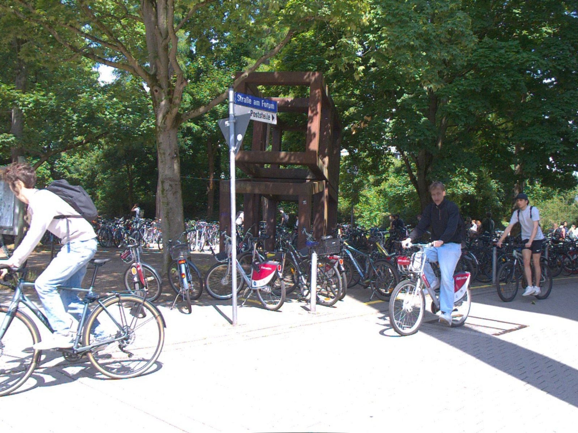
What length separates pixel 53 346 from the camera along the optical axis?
20.0 feet

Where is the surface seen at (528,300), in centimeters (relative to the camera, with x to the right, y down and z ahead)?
(440, 148, 1067)

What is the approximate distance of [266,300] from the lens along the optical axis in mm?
8610

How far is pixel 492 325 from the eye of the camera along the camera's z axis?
8007 mm

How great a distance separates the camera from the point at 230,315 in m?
8.00

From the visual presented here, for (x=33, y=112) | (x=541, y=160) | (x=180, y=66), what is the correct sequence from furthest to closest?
(x=33, y=112)
(x=541, y=160)
(x=180, y=66)

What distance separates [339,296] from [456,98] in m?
6.48

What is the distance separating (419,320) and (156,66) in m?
6.46

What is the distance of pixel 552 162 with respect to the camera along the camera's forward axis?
1651 cm

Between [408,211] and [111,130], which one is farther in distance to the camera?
[408,211]

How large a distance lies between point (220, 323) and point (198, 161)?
37.4 meters

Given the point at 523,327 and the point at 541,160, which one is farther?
the point at 541,160

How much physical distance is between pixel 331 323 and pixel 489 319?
2489 mm

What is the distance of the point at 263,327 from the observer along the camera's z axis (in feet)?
23.9

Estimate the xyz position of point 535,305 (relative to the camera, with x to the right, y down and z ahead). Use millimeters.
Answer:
(4323, 1488, 10190)

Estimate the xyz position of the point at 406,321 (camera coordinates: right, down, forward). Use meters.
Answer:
(1.46, 1.24, 7.23)

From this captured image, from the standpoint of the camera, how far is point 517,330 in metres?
7.63

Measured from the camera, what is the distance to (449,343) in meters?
6.82

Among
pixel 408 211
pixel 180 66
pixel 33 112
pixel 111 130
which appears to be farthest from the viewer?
pixel 408 211

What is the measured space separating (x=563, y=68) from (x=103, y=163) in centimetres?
3077

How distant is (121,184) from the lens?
42.8m

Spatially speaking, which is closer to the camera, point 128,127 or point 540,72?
point 540,72

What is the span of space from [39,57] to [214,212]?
32.3 meters
